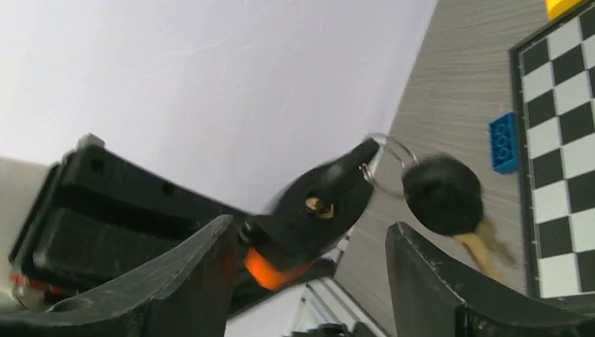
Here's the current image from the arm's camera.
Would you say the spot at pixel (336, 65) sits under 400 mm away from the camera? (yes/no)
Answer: no
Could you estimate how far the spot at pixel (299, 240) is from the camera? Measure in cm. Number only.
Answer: 19.9
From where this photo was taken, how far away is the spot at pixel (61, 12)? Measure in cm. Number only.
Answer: 65.5
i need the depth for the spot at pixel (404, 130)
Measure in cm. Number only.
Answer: 71.4
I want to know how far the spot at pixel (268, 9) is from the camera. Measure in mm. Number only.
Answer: 746
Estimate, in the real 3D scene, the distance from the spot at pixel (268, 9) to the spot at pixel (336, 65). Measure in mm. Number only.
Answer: 156
